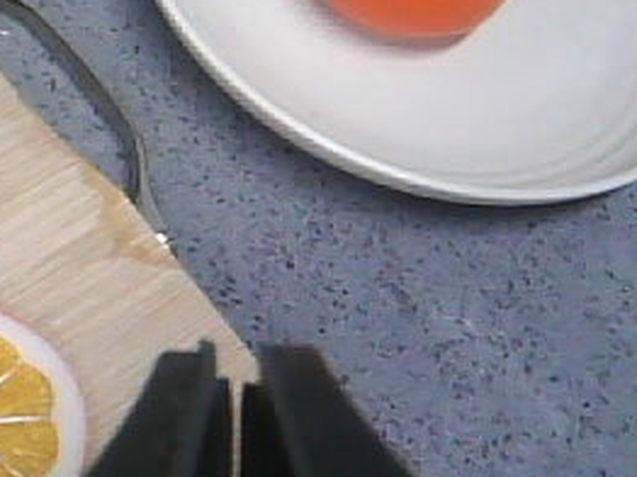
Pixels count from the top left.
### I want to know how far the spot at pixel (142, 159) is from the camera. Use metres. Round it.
around 0.31 m

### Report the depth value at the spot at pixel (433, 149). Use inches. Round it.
around 14 in

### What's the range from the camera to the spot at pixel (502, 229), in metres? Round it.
around 0.34 m

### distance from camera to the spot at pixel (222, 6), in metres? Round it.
around 0.35 m

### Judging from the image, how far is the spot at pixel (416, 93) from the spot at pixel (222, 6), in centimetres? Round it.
around 6 cm

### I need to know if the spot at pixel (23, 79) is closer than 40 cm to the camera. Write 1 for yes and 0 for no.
1

